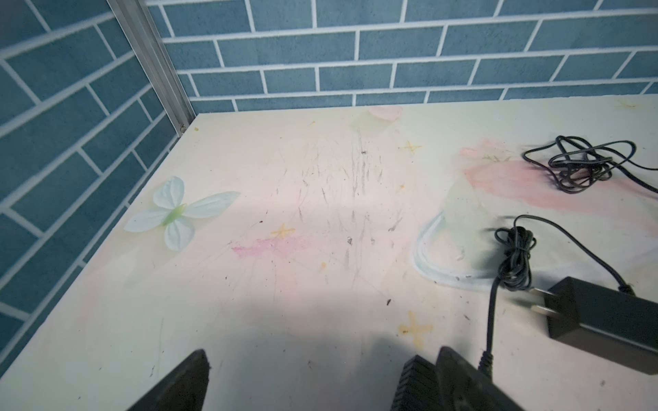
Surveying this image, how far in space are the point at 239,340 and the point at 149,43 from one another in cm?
42.5

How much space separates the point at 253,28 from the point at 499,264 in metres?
0.424

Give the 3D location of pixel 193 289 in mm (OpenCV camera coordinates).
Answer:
(-107, 52, 196)

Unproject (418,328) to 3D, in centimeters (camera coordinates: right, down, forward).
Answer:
(7.0, 7.0, 16.4)

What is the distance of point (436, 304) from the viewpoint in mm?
174

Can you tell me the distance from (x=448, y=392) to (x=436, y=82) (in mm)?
437

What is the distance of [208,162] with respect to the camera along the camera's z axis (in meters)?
0.311

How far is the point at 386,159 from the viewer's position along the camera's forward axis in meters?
0.289

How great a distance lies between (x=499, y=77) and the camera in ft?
1.226

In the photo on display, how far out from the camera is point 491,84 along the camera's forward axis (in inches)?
15.04

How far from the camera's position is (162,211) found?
0.843ft

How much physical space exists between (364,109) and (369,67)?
67mm

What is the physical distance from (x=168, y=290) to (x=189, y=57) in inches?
14.52

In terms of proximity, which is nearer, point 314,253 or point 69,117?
point 314,253

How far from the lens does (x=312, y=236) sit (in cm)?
22.1

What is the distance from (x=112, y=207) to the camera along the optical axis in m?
0.311

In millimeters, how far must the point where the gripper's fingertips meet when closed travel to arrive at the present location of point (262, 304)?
100

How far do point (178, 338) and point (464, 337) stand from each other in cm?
20.6

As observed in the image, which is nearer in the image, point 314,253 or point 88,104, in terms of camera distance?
point 314,253

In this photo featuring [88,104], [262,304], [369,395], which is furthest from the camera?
[88,104]

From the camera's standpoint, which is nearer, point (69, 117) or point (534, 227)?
point (534, 227)

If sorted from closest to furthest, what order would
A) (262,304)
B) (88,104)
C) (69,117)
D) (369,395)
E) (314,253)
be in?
(369,395) < (262,304) < (314,253) < (69,117) < (88,104)

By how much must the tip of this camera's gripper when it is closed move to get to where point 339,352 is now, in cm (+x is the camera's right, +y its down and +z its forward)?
(1.4, 3.1, 6.4)

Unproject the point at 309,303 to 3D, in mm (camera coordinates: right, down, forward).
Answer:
(-8, 58, 181)

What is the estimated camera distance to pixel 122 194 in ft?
1.070

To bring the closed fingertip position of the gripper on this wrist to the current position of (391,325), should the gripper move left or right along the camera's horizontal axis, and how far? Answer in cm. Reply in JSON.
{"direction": "right", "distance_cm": 5.3}

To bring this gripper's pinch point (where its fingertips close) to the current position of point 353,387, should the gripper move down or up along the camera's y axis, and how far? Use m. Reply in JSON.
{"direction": "down", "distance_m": 0.045}
